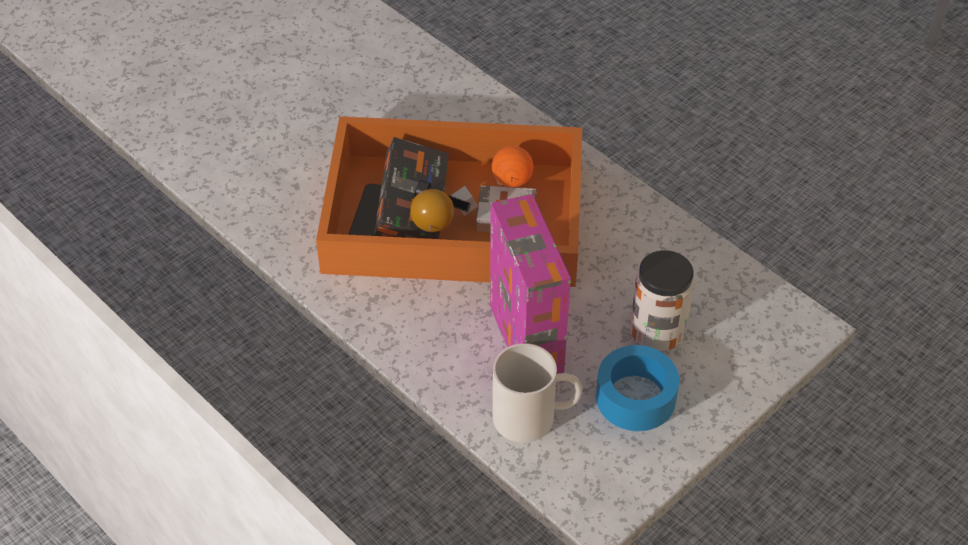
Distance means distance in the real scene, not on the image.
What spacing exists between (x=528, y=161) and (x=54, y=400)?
35.87 inches

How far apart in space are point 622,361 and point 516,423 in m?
0.181

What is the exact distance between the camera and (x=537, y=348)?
77.44 inches

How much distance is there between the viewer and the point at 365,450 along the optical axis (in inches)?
115.32

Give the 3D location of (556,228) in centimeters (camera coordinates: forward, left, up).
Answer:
(225.1, -11.0, 6.8)

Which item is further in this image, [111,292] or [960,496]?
[111,292]

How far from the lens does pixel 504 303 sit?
204.9cm

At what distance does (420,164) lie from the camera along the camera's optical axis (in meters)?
2.268

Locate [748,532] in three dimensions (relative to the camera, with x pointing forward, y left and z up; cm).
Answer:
(280.8, -50.3, -49.5)

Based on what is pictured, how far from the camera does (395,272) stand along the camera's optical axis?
85.91 inches

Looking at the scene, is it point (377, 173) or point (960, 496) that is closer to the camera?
point (377, 173)

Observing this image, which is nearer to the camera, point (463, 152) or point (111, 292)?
point (463, 152)

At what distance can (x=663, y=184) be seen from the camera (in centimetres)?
340.2

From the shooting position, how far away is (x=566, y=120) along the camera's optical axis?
11.610ft

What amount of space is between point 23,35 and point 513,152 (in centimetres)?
92.2

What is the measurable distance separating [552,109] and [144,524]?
1.537 meters

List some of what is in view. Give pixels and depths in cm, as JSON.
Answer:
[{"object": "jar", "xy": [662, 300], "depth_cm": 201.0}, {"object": "box", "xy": [403, 185], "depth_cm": 222.9}]

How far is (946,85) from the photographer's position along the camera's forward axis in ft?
11.877
